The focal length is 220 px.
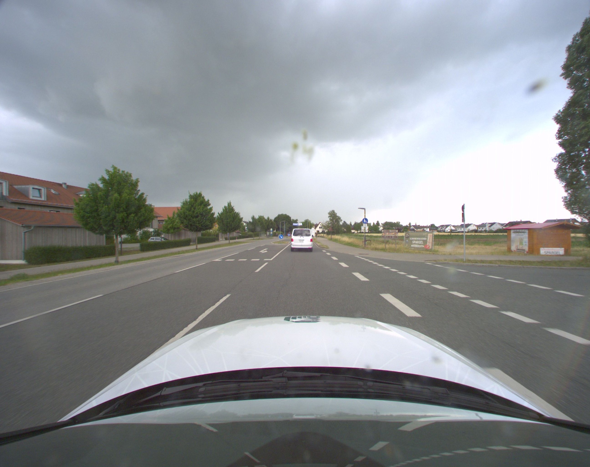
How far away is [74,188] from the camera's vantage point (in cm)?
3850

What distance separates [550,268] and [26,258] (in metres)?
31.7

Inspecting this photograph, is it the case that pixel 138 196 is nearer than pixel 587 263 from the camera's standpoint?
No

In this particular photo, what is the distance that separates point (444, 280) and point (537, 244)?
1608cm

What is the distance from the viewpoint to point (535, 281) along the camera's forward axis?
7283mm

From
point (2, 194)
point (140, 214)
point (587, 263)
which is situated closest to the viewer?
point (587, 263)

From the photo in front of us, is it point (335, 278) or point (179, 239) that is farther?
point (179, 239)

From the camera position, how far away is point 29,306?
4.96m

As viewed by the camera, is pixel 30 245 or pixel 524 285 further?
pixel 30 245

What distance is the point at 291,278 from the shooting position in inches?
293

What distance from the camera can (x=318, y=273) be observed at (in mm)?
8392

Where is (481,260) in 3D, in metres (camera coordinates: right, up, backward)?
(10.20, -1.59, -12.37)

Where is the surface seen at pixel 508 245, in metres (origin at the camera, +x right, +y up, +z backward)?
(17.54, -1.13, -18.45)

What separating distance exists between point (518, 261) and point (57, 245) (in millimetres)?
31720

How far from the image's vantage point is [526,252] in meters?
16.9

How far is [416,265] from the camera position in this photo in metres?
10.7

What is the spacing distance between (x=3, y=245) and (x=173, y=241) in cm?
1652

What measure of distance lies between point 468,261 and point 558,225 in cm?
1072

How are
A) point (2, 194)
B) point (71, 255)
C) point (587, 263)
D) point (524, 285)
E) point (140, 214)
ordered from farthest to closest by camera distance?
point (2, 194) > point (71, 255) > point (140, 214) > point (587, 263) > point (524, 285)

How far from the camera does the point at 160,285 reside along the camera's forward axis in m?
6.86

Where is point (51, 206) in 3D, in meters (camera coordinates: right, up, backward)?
(-33.94, 3.41, -30.24)

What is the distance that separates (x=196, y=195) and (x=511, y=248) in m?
32.1

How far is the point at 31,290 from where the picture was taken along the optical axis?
21.7 feet
